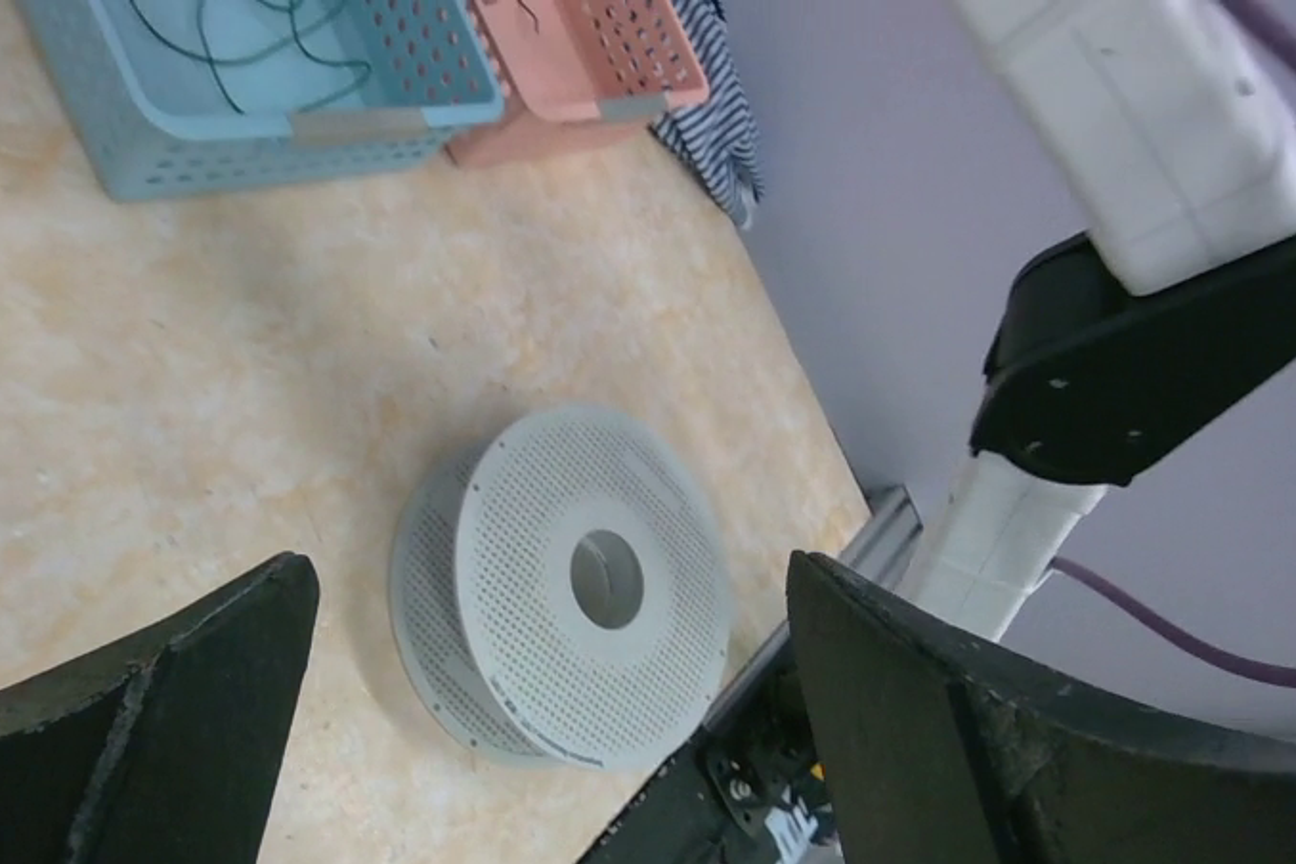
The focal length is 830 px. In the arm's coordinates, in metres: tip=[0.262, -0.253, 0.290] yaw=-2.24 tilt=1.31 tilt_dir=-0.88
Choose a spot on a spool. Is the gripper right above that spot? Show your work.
Spool: pixel (509, 593)
Spot straight below the gripper: (145, 688)
Gap right in the picture ≈ 0.144 m
Gap up in the picture ≈ 0.050 m
Picture right, in the arm's axes = (cos(yaw), sin(yaw)) = (cos(-2.24), sin(-2.24)) = (-0.620, -0.784)
Picture up, in the arm's axes = (-sin(yaw), cos(yaw)) = (0.784, -0.620)
Move = gap right × picture right + gap up × picture up = 0.144 × (-0.620, -0.784) + 0.050 × (0.784, -0.620) = (-0.050, -0.144) m
New position = tip + move = (0.262, -0.253) + (-0.050, -0.144) = (0.212, -0.397) m
Length of the move = √((-0.050)² + (-0.144)²) = 0.152 m
Lined up (within 0.02 m)? 0.152 ≥ 0.02, so no
